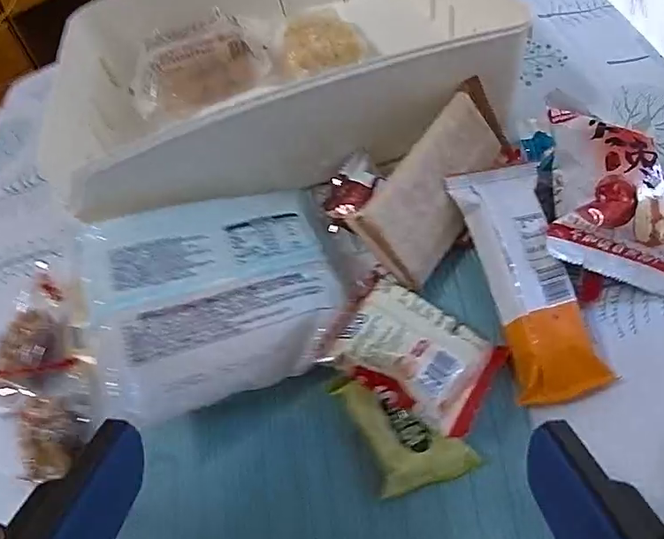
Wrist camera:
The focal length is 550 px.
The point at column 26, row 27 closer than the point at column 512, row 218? No.
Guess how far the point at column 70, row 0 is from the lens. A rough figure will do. About 121 centimeters.
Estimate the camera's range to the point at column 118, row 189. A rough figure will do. About 29 centimeters.
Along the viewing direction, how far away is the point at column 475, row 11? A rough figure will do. About 36 centimeters.
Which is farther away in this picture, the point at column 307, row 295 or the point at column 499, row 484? The point at column 307, row 295.
